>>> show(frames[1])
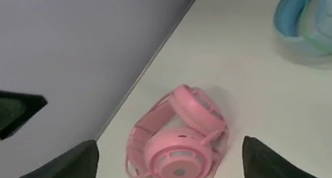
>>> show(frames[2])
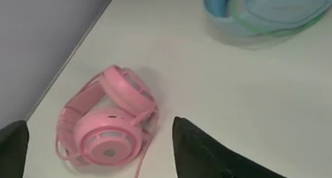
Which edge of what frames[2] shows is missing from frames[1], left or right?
Right
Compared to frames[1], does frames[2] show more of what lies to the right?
Yes
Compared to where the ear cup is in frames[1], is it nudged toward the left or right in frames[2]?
Left
